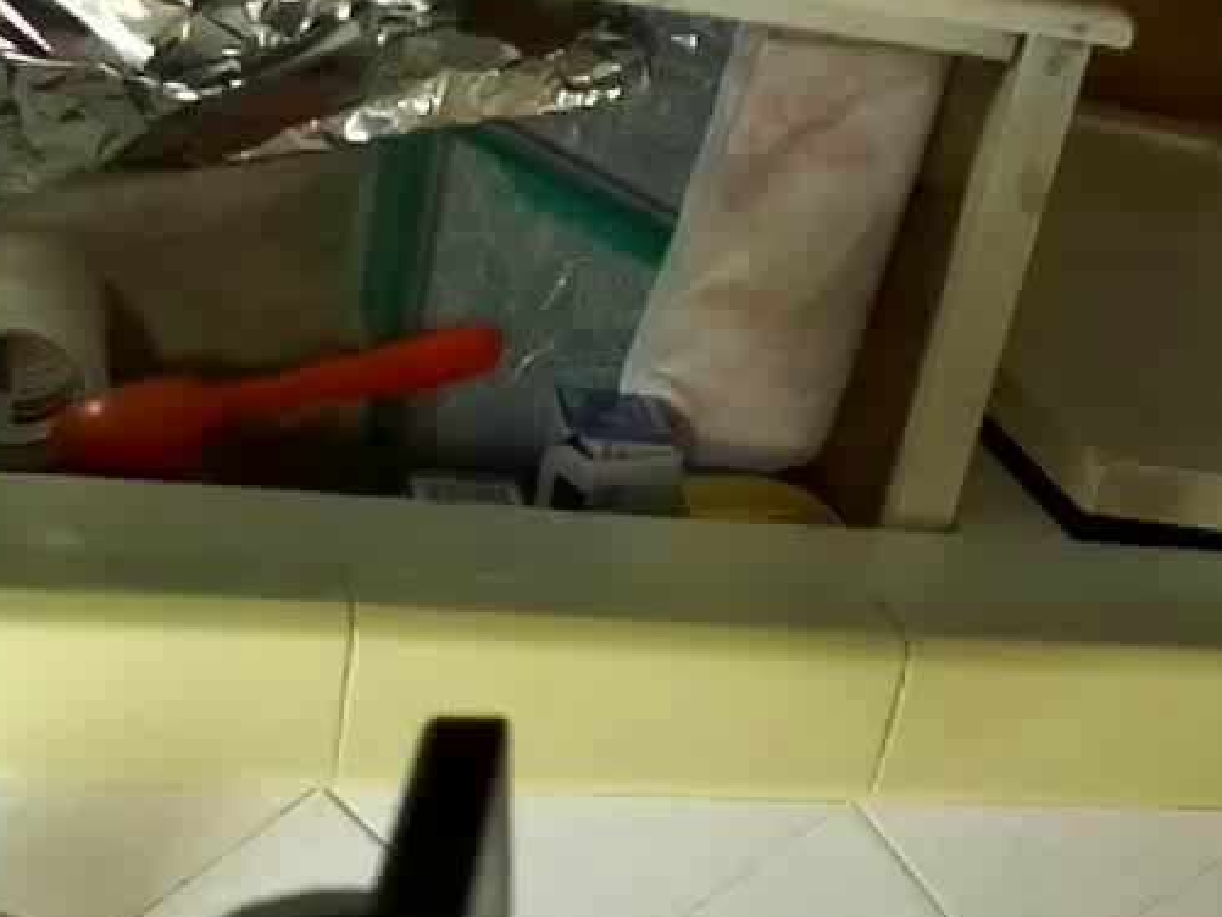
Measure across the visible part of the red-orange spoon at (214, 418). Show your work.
Physical size ≈ 14.6 cm
Edge pixels: (55, 445), (474, 376)
Size in pixels = √((474 − 55)² + (445 − 376)²) = 425 px
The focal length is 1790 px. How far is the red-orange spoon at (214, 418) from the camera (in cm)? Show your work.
Depth = focal length × physical size / size in pixels = 1790 × 14.6 / 425 = 61.5 cm
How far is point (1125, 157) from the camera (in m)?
1.22
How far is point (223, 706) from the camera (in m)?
0.45
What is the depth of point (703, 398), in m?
0.64
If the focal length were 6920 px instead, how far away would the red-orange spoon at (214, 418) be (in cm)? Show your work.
Depth = focal length × physical size / size in pixels = 6920 × 14.6 / 425 = 237.7 cm
